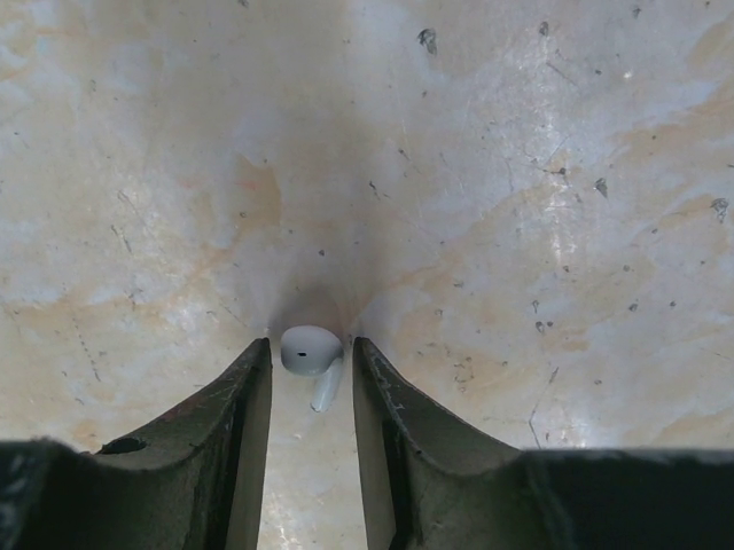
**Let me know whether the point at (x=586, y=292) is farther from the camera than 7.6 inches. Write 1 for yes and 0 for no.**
0

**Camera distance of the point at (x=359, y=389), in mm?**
about 126 millimetres

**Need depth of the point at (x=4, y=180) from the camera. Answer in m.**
about 0.132 metres

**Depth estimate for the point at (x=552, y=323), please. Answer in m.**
about 0.146 metres

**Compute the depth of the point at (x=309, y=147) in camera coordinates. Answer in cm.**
about 12.7 centimetres

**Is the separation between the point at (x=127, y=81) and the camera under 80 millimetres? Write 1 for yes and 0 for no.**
0

